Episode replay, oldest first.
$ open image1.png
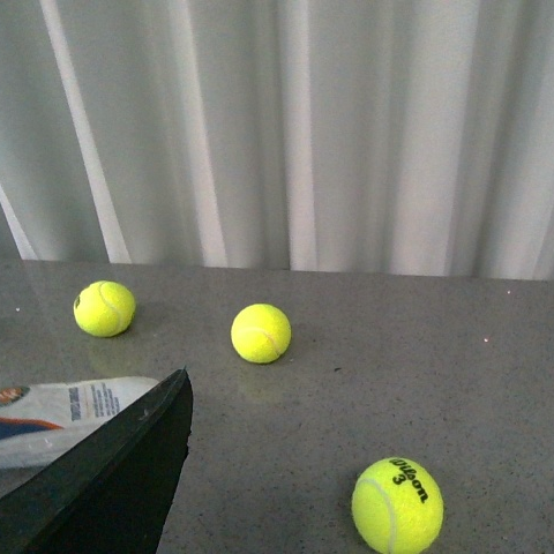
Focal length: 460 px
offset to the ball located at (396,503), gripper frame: Right: 3cm, down: 22cm, forward: 12cm.
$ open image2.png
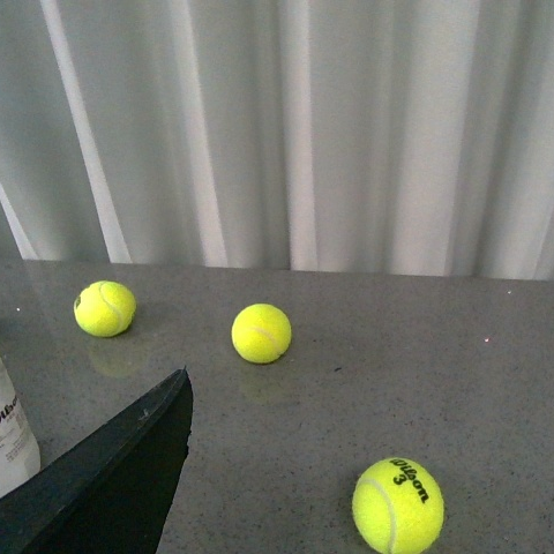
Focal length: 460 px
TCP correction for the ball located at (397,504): Right: 3cm, down: 22cm.
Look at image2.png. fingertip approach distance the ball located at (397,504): 12cm.
